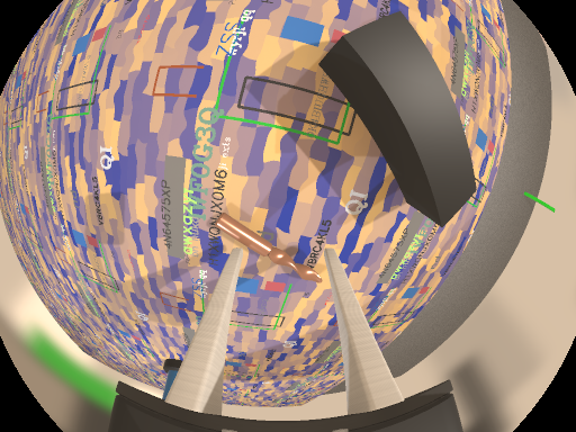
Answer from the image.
The camera sees the block near column 406, row 113 at a depth of 6.9 centimeters.
Measured from the camera, the surface at column 312, row 41 is 8.5 centimeters away.
In camera coordinates, the surface at column 170, row 110 has a depth of 9.6 centimeters.
Taking depth into account, the surface at column 442, row 62 and the block near column 406, row 113 are 11.1 centimeters apart.
The distance between the lens and the surface at column 366, row 149 is 11.9 centimeters.
